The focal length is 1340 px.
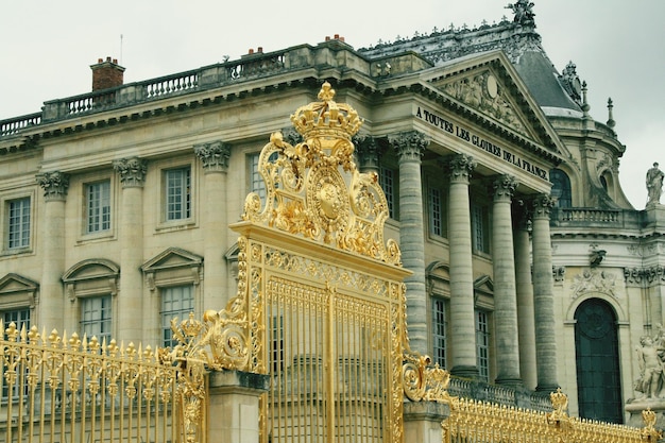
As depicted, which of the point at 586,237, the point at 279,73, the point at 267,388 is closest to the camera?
the point at 267,388

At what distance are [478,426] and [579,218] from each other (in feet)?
144

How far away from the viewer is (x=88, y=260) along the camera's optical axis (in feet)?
143

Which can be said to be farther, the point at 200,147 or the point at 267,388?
the point at 200,147

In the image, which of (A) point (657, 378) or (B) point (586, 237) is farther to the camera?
(B) point (586, 237)

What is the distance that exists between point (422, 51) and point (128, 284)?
1063 inches

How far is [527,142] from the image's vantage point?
46.9 m

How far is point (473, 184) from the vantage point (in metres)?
46.8

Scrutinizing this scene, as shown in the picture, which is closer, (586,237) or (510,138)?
(510,138)

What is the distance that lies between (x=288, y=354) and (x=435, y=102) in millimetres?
29024

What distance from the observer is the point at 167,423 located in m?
11.9

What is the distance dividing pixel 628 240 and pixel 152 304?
24837mm

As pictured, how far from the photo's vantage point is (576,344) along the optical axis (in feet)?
192

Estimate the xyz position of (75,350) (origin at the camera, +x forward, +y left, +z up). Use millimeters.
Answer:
(10688, 2050, -1027)

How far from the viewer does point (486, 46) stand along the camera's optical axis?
64.4 metres

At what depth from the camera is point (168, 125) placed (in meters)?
42.6

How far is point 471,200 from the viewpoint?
47062mm

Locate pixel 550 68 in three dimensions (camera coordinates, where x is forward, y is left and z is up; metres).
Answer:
(67.00, -10.94, 7.66)

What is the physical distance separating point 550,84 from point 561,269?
11956 mm

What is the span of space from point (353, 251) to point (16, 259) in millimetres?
33469

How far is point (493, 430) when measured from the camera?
16.0m

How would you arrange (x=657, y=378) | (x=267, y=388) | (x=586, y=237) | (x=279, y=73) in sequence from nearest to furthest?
(x=267, y=388) → (x=657, y=378) → (x=279, y=73) → (x=586, y=237)

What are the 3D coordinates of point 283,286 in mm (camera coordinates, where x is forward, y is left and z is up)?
(13055, 482, -633)
